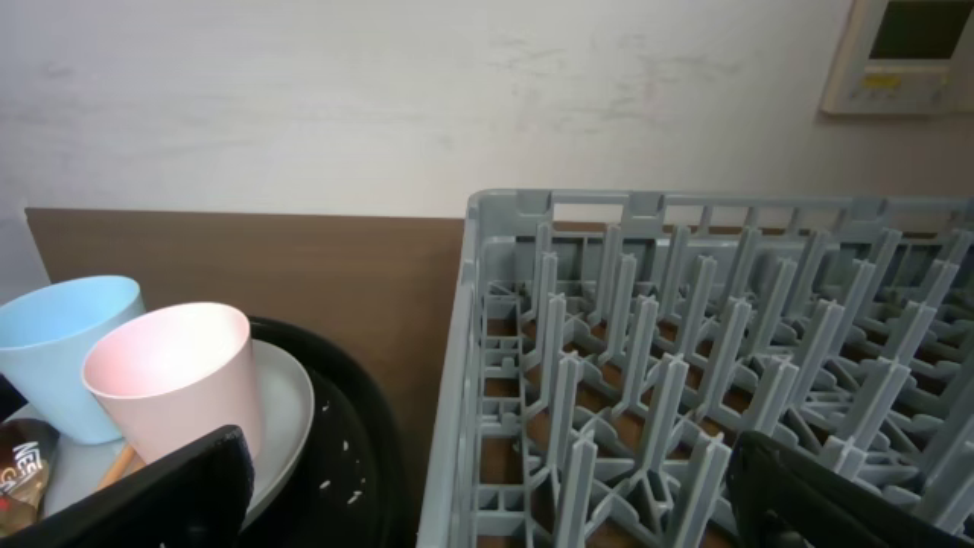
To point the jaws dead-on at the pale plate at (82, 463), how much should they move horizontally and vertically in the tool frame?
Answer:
Left by 0.235 m, down by 0.149 m
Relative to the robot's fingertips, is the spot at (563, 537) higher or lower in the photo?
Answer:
Lower
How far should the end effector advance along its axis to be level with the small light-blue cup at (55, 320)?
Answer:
0.189 m
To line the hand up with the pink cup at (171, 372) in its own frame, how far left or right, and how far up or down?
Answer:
Left by 0.181 m, down by 0.099 m
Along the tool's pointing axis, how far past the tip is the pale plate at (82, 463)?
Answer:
0.140 m
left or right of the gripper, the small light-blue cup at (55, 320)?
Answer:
Left
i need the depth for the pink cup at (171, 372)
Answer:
0.283 m
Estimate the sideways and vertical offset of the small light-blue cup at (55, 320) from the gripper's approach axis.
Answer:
Left by 0.265 m, down by 0.081 m
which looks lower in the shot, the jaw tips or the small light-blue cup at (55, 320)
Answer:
The jaw tips
